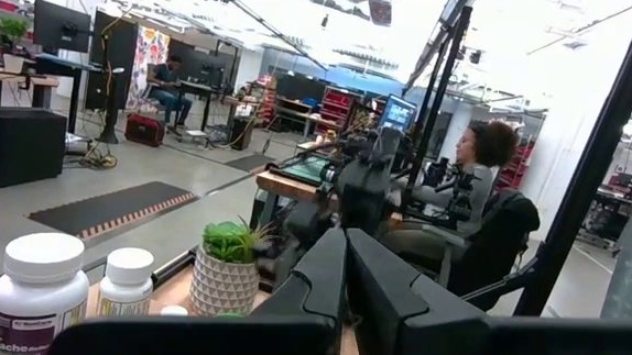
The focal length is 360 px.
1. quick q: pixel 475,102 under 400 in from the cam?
yep
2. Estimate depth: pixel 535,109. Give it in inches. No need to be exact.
about 199 in
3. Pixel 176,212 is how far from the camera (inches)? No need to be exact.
about 125 in
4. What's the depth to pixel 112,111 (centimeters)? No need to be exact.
about 446 cm
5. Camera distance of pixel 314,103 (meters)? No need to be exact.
about 5.85 m
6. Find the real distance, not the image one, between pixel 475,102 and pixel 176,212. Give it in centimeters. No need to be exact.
about 441 cm
